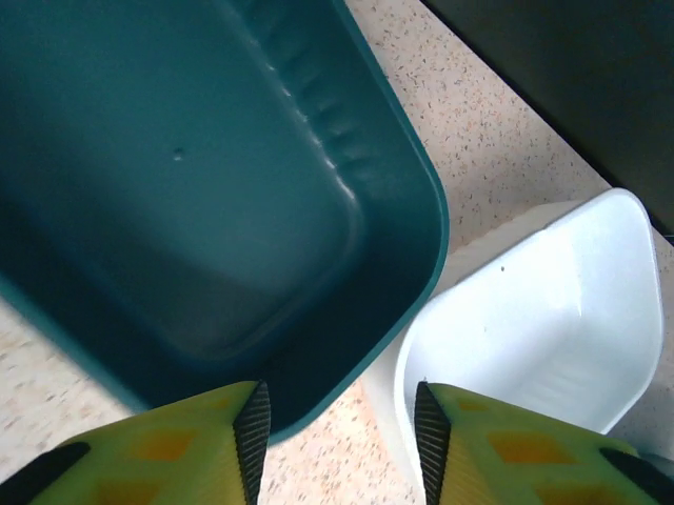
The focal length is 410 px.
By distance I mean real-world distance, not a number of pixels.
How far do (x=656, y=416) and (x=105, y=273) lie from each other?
0.562m

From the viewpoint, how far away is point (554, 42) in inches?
10.33

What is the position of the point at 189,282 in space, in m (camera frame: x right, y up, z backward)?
(-0.075, -0.016, -0.209)

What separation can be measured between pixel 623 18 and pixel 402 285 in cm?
19.8

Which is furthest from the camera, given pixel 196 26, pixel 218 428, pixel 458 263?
pixel 458 263

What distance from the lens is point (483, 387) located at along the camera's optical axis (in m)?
0.309

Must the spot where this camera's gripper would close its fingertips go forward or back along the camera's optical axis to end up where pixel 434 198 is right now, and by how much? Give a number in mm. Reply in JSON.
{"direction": "forward", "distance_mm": 108}

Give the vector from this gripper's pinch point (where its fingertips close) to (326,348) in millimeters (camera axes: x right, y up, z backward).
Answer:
(-6, -15, -114)

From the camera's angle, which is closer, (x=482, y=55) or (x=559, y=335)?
(x=482, y=55)

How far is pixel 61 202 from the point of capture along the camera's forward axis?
0.181 metres

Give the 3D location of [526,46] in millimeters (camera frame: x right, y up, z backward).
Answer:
(128, 139, -274)

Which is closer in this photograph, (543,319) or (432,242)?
(432,242)

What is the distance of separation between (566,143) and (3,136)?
382 mm

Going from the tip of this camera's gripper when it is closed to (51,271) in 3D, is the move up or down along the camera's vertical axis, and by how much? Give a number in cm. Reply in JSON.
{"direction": "up", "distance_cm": 2.6}

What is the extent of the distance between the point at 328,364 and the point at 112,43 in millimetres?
180

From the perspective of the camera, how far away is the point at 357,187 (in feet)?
0.797

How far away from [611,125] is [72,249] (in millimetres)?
368

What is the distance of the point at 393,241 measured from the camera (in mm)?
233

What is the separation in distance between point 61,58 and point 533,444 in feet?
0.727

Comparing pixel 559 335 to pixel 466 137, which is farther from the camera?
pixel 559 335

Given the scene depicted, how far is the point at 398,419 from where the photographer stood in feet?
0.663

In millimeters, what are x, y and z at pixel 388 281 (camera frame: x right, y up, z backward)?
(28, -16, -222)

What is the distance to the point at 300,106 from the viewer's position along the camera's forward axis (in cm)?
22.5

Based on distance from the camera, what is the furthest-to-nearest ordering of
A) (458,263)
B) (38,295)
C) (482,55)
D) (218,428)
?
(482,55), (458,263), (38,295), (218,428)

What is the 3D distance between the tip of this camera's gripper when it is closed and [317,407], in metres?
0.092

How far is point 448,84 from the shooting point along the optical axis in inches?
11.12

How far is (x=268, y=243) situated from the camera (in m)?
0.226
